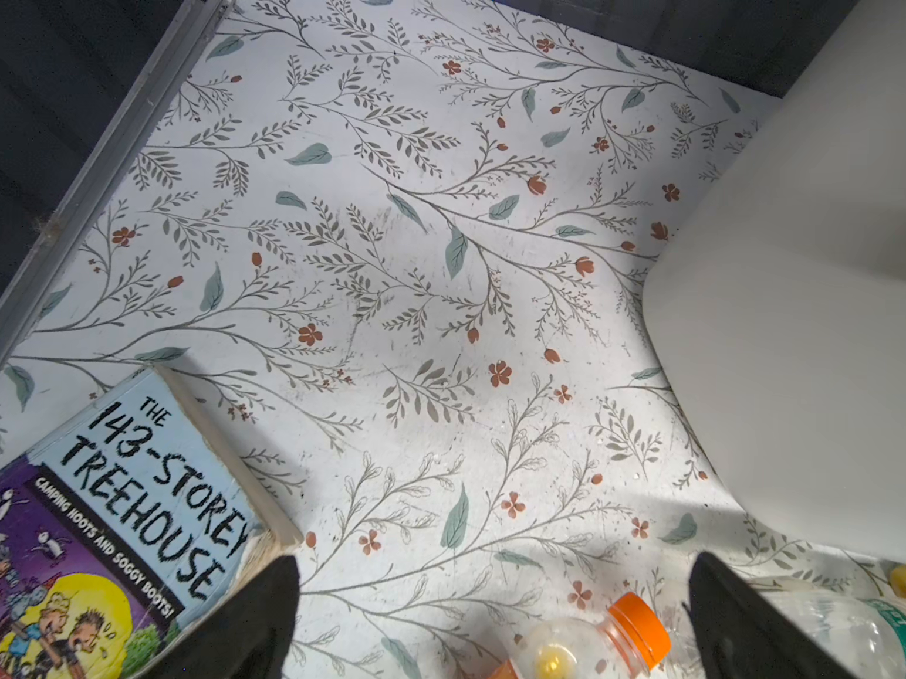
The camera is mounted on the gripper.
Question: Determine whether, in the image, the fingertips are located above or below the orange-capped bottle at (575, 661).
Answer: above

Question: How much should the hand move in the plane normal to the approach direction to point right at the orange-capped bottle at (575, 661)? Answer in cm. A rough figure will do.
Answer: 5 cm right / 16 cm down

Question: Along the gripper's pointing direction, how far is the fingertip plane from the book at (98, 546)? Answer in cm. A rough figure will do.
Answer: about 7 cm

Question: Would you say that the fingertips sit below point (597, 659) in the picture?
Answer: no

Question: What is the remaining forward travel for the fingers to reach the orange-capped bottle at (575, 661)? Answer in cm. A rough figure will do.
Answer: about 7 cm

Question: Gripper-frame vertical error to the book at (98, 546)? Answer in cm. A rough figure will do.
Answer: 8 cm down

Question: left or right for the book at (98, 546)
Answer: left

